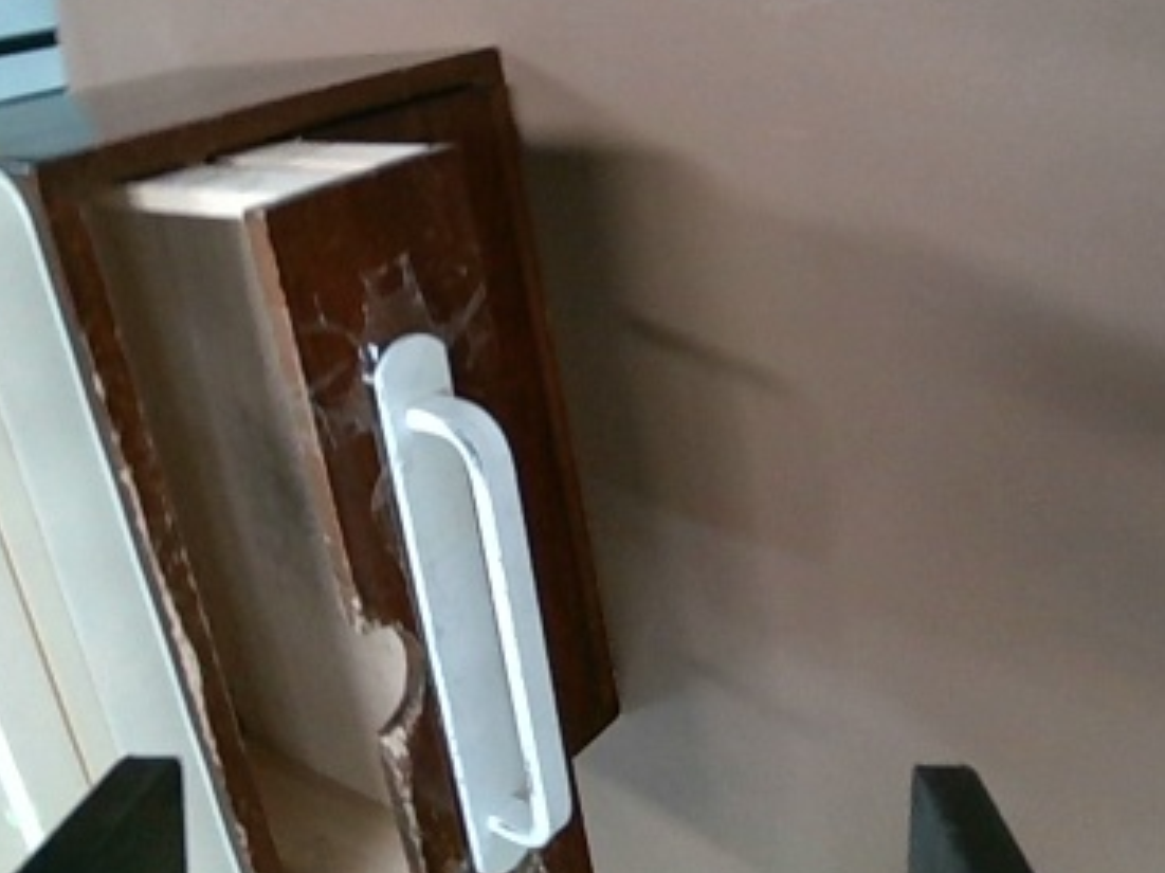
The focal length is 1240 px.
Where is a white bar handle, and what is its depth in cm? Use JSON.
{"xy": [468, 611], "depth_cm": 41.6}
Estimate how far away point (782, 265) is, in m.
0.480
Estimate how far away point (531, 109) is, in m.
0.535
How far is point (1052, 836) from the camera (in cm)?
49.9
